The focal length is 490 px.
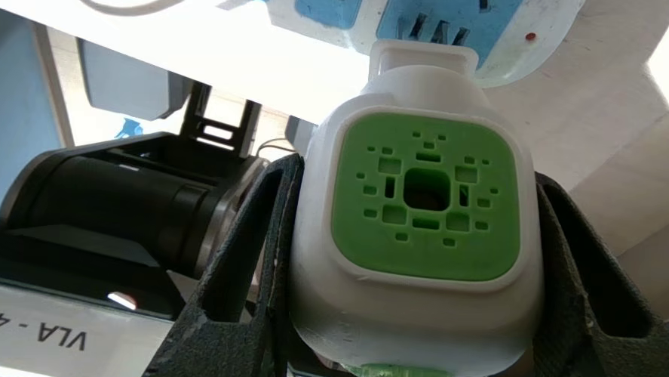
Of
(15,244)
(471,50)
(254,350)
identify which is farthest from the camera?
(15,244)

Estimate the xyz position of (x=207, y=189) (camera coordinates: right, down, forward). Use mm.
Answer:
(-132, 1, 522)

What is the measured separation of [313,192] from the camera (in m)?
0.105

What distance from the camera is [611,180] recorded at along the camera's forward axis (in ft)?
4.182

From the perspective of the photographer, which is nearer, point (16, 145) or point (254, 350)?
point (254, 350)

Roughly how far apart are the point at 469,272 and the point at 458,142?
2.9 centimetres

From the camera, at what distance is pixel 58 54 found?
1277mm

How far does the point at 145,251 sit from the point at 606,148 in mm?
353

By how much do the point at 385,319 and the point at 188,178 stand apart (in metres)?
0.491

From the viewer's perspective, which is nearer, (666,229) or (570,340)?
(570,340)

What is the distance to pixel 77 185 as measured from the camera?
0.456 meters

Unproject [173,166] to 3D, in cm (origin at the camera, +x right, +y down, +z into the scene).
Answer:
(-18.7, -2.6, 58.6)

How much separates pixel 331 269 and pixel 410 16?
0.082 metres

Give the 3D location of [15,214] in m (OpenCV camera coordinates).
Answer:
(-0.264, 0.021, 0.420)

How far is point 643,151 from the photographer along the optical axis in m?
1.177

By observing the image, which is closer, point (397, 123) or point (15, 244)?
point (397, 123)

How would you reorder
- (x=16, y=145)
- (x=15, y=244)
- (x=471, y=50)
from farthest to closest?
(x=16, y=145)
(x=15, y=244)
(x=471, y=50)

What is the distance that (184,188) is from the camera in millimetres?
489

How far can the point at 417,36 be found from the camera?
0.145 m

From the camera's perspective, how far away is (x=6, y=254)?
37.4cm

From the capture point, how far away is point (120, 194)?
0.462 metres

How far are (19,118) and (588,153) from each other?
50.40 inches
